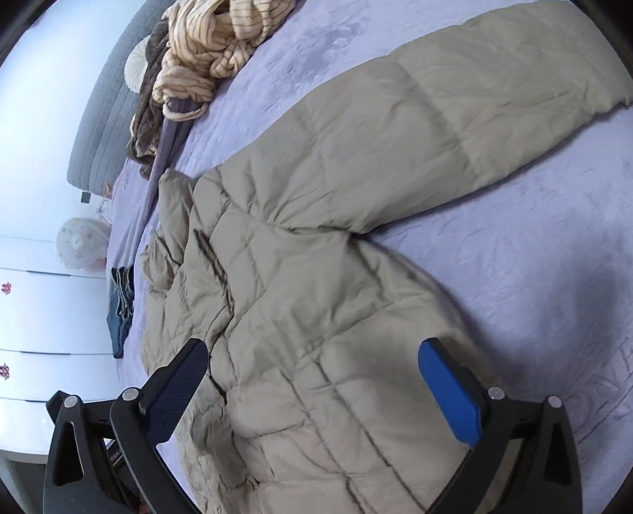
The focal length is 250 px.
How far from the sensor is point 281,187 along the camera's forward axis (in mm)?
216

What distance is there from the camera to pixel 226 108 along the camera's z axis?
15.76 inches

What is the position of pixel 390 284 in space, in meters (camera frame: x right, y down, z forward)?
(0.047, 0.017, 0.152)

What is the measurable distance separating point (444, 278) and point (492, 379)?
0.237 ft

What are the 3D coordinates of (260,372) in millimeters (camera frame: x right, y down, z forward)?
(-53, 109, 215)

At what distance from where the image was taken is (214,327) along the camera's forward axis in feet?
0.90

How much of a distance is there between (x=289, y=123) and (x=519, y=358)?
0.28 meters

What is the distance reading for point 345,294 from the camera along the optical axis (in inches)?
6.65

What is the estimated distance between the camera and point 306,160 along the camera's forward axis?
0.20 metres

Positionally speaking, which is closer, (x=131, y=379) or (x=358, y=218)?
(x=358, y=218)

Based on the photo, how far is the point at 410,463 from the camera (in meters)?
0.11

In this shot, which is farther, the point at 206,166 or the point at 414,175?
the point at 206,166

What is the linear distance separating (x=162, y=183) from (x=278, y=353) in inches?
12.57

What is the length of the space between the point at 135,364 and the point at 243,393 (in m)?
0.61

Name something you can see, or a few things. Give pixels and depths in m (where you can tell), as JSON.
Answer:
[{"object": "fan", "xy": [79, 244]}, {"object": "grey headboard", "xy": [103, 114]}, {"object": "jacket", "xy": [319, 317], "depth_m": 0.180}]

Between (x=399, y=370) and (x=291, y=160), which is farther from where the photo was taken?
(x=291, y=160)

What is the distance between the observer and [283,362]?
200mm

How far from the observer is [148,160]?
20.98 inches
